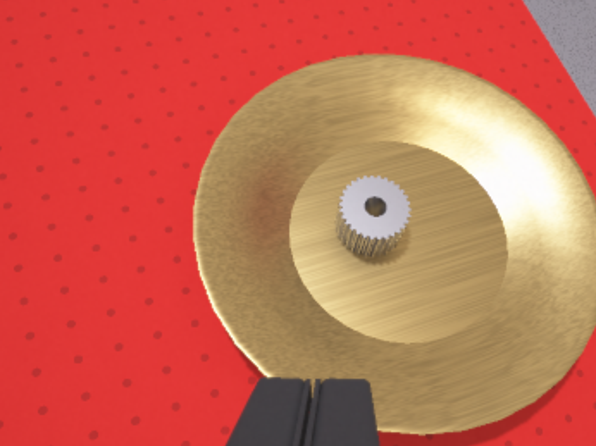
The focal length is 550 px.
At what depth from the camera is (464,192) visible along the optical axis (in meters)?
0.29

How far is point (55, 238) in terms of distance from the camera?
27.1 centimetres

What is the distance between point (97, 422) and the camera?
0.23m

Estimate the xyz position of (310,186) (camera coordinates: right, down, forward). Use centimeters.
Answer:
(0.8, -1.8, 28.4)

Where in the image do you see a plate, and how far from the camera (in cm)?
[459, 264], 26.8 cm

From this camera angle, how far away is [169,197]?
0.928 ft

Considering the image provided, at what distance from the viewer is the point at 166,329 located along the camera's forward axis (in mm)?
252

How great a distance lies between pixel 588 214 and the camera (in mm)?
262

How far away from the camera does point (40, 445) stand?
229 millimetres

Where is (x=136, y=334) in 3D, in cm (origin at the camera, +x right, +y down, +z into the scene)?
(-7.0, 5.0, 25.1)

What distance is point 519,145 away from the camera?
287 millimetres

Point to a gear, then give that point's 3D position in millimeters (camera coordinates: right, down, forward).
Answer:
[366, 228], at (32, 3, 250)
